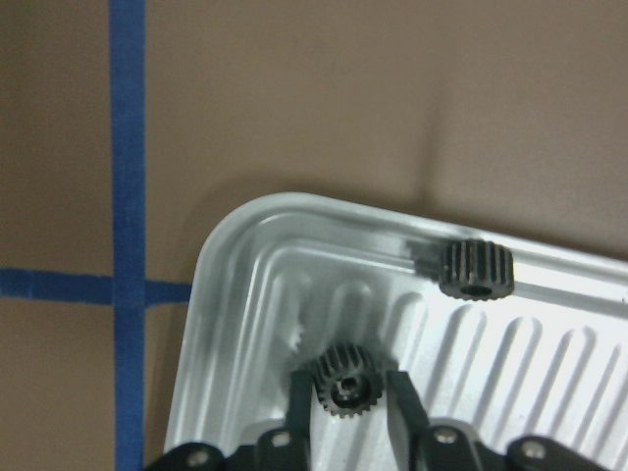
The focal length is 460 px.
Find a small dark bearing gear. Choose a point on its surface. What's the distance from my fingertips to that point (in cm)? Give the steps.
Where the fingertips would meet: at (349, 399), depth ≈ 16.0 cm
Small dark bearing gear: at (347, 378), depth ≈ 14.9 cm
Forward = object depth − fingertip depth = 14.9 − 16.0 = -1.1 cm
Right of the fingertips ≈ -0.1 cm
Down from the fingertips ≈ -1.1 cm
Total distance = √(forward² + right² + down²) = √((-1.1)² + (-0.1)² + (-1.1)²) = 1.6 cm
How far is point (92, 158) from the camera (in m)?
0.137
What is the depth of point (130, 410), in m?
0.158
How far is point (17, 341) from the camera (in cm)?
14.9
